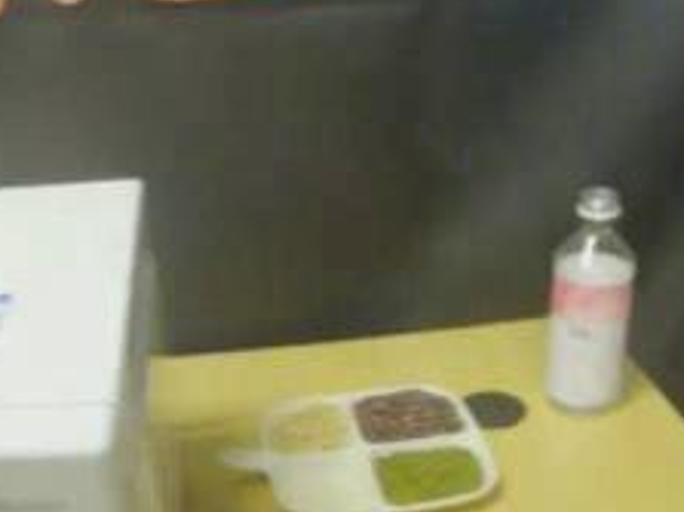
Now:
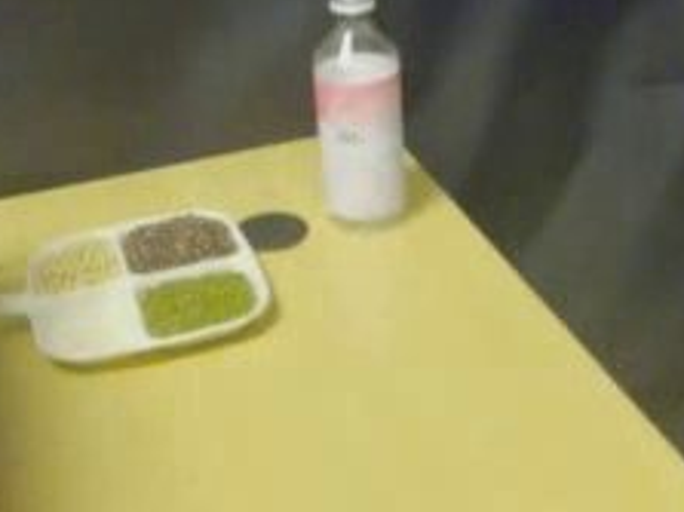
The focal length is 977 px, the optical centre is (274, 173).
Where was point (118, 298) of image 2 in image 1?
[354, 464]
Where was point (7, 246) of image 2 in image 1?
[242, 400]
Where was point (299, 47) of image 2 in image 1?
[540, 242]
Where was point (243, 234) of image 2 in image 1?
[469, 411]
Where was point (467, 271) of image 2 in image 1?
[674, 460]
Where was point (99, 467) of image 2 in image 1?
out of view
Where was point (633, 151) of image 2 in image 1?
out of view
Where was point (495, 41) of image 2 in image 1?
out of view
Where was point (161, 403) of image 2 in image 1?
out of view
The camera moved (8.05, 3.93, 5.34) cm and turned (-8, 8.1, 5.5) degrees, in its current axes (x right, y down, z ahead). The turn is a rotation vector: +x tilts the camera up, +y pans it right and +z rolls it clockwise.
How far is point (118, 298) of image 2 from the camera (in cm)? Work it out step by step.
Match in image 1: (354, 464)
Lens distortion: too large to triangulate
Depth ≈ 61.9 cm
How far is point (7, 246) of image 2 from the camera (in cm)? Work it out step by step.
Match in image 1: (242, 400)
Lens distortion: too large to triangulate
Depth ≈ 72.0 cm
